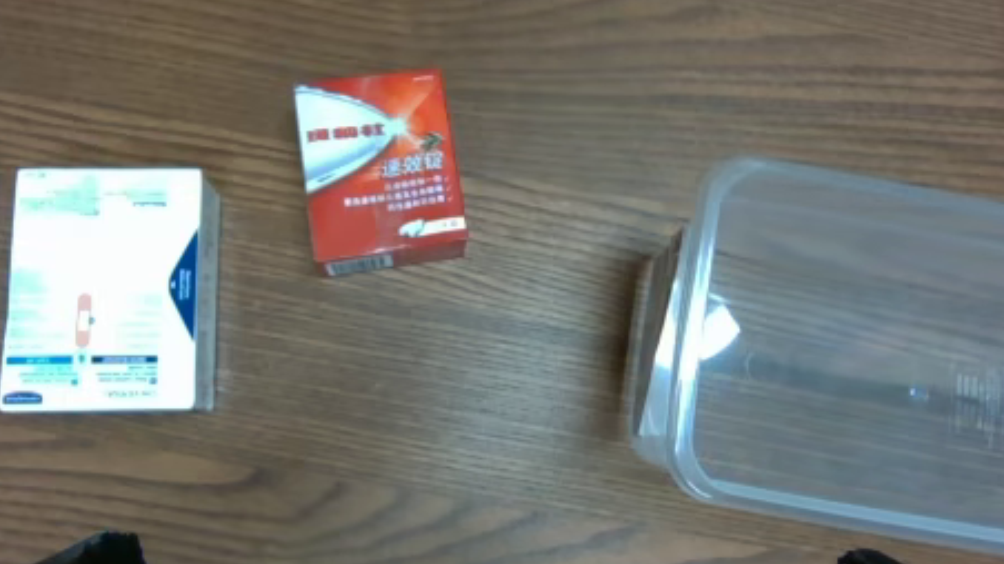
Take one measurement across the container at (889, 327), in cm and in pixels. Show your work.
True size: about 13.8 cm
Edges: (899, 536), (955, 197)
Size in the image = sqrt((955 - 899)^2 + (536 - 197)^2) = 344 px
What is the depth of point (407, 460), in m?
0.344
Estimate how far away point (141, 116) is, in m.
0.358
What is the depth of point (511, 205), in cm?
36.7
